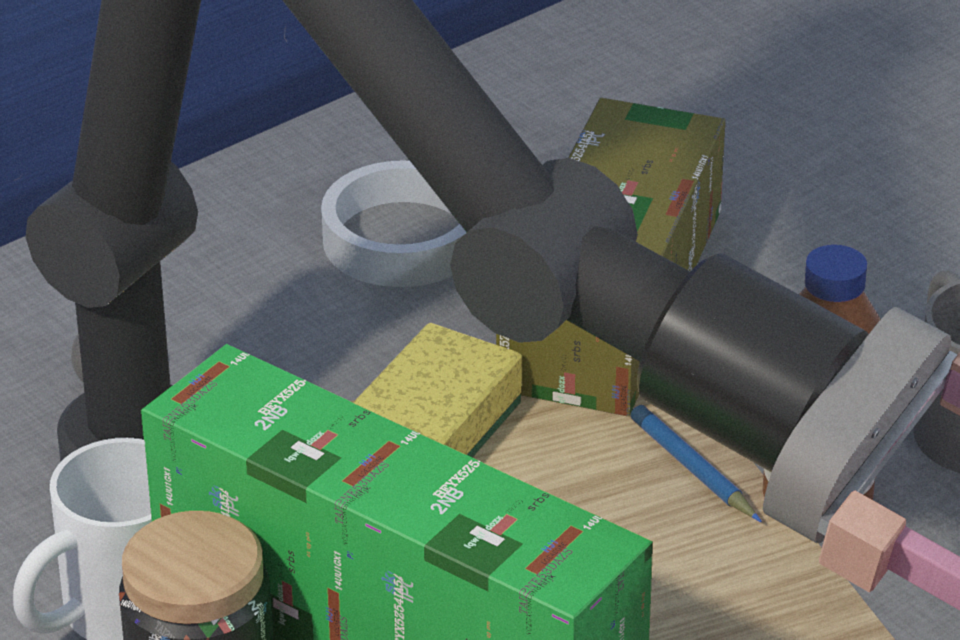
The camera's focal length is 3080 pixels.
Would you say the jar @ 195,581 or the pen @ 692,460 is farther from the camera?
the pen
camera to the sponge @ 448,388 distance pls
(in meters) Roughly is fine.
approx. 1.6 m
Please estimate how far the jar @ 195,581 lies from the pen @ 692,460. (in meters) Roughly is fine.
approx. 0.4 m
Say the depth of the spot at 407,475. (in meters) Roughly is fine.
approx. 1.4 m
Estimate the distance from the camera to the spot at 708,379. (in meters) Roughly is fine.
approx. 1.3 m
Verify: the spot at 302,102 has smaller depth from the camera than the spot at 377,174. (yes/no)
no
